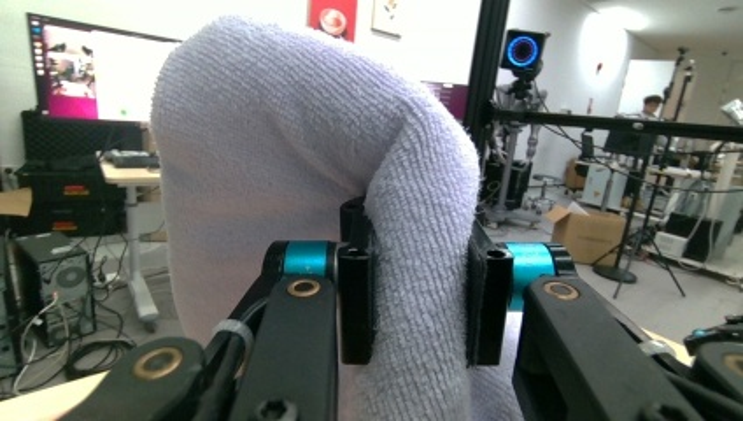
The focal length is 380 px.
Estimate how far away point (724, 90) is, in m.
4.212
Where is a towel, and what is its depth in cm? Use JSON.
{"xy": [312, 134], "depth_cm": 9.0}
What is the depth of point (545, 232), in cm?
359.1
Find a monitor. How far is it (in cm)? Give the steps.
Position in the image: (97, 62)
Opposite edges: (86, 119), (103, 29)
Apparent size = √((103 − 86)² + (119 − 29)²) = 92 px
Actual size ≈ 35.0 cm
Distance = focal length × actual size ÷ apparent size = 380 × 35.0 ÷ 92 = 144.6 cm
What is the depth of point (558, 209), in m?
2.976
